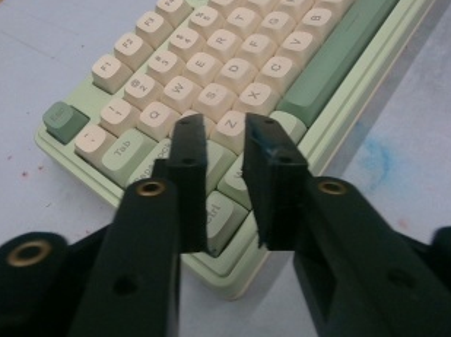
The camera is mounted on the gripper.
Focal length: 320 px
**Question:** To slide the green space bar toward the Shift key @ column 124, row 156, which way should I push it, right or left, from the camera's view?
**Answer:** left

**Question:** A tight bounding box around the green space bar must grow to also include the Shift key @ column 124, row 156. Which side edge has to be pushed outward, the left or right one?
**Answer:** left

